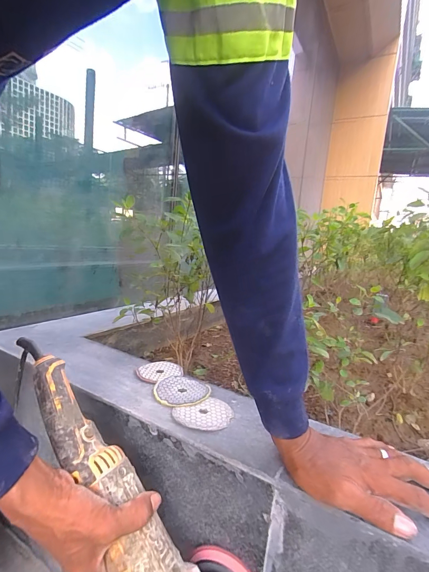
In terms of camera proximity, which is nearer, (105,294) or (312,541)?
(312,541)

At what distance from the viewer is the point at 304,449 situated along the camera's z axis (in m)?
0.330

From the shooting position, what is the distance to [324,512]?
31.1 centimetres

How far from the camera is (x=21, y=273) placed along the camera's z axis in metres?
1.208

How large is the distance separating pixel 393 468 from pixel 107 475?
304mm

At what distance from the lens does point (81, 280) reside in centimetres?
143.6

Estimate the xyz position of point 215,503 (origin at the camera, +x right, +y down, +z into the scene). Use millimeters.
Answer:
(1, 265, 378)

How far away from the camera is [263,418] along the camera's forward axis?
1.163 feet

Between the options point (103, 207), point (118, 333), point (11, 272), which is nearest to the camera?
point (118, 333)

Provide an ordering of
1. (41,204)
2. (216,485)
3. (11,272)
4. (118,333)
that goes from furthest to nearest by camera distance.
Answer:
1. (41,204)
2. (11,272)
3. (118,333)
4. (216,485)

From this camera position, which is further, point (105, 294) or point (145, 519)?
point (105, 294)

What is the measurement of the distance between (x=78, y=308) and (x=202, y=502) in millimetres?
1152

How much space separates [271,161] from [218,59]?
0.080m

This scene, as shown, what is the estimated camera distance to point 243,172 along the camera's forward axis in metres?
0.256

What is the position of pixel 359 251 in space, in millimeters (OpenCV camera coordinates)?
(594, -141, 1275)

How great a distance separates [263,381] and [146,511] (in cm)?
17.4

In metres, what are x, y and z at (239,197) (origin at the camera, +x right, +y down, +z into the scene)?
(0.021, -0.075, 0.264)

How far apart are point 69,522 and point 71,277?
122.3cm

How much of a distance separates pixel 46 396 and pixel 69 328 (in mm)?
495

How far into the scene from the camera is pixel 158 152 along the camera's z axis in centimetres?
171.5

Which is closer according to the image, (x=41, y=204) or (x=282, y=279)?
(x=282, y=279)

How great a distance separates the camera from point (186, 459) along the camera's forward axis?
1.297 ft

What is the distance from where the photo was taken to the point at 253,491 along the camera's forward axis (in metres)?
0.350
